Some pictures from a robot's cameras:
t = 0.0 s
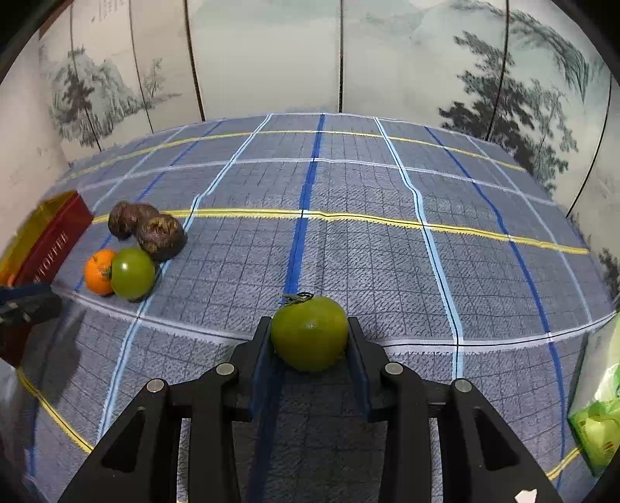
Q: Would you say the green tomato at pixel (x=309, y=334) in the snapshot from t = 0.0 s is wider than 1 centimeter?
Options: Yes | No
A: Yes
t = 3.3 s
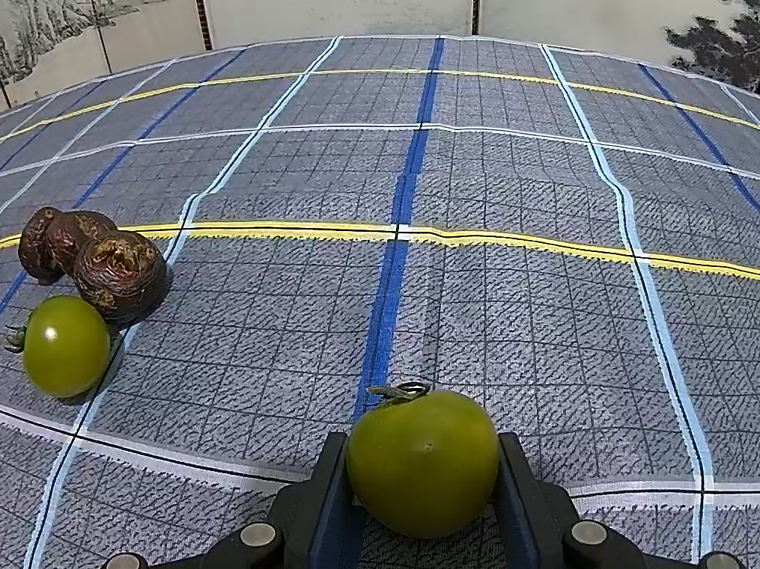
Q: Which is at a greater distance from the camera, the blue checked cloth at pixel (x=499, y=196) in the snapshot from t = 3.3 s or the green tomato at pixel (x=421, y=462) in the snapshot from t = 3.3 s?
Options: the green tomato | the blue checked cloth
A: the blue checked cloth
